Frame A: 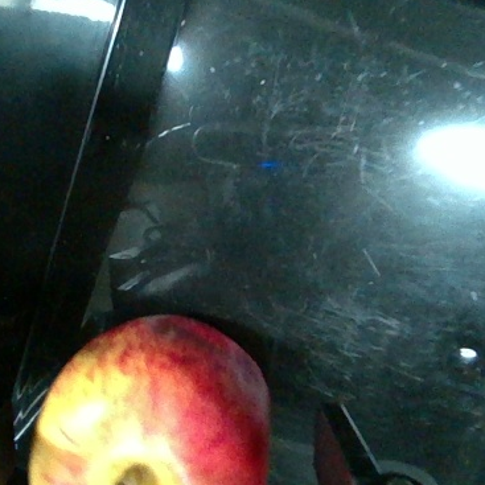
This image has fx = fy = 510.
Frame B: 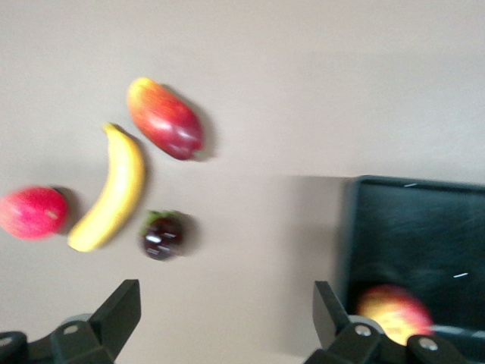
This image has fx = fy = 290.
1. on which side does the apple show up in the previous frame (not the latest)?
left
